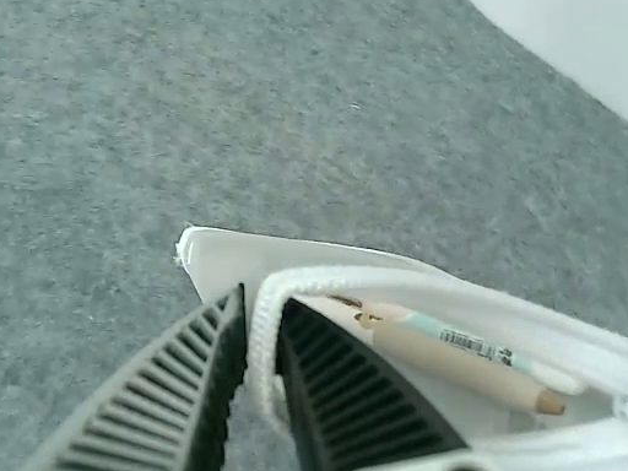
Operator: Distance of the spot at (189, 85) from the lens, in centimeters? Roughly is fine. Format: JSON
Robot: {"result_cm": 33}
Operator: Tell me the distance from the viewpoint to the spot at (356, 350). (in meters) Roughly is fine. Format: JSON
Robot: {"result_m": 0.11}
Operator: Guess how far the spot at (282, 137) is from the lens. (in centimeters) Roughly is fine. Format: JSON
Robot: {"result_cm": 34}
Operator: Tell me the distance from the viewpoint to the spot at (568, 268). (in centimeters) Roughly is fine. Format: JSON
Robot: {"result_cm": 35}
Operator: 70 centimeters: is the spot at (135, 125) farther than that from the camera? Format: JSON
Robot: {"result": false}
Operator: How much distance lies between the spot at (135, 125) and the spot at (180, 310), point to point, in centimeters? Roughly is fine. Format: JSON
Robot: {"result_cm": 11}
